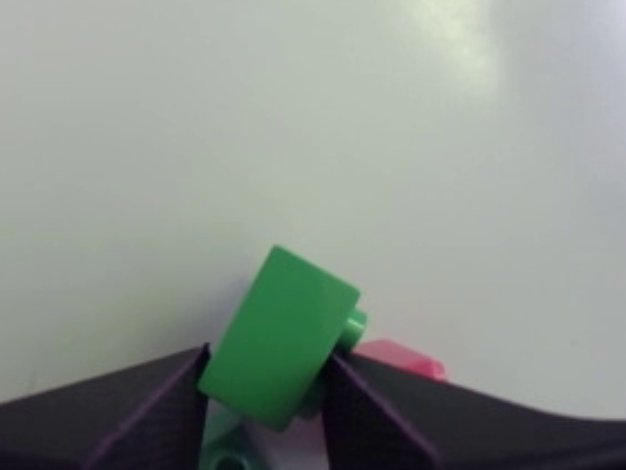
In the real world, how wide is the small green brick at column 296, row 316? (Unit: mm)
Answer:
19
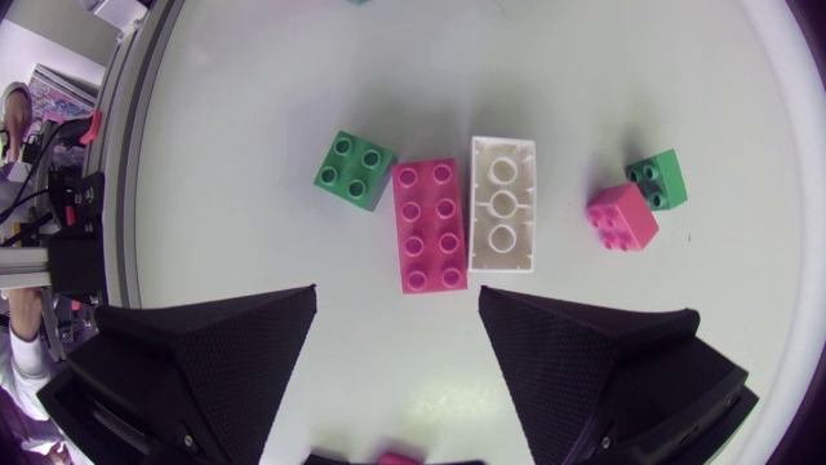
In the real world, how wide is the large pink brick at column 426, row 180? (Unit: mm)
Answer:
31
